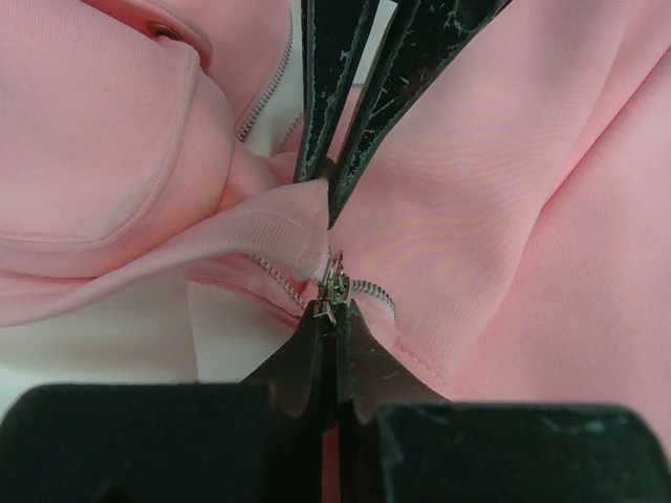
What's the straight distance from the spot at pixel (234, 111) over to the spot at pixel (390, 358) (millimetres)?
164mm
So how far away from us is the spot at pixel (235, 217) in this picture (millimetres)?
131mm
What depth would a depth sensor at the camera report for the spot at pixel (276, 155) (millimetres)?
197mm
Distance, the spot at pixel (306, 390) to the spot at pixel (216, 219) (millimetres)?
75mm
Find the distance between the spot at pixel (48, 117) and the spot at pixel (276, 155). (in millimetres)
85mm
Distance of the spot at pixel (234, 111) from camera < 500mm? Return a boolean.
true
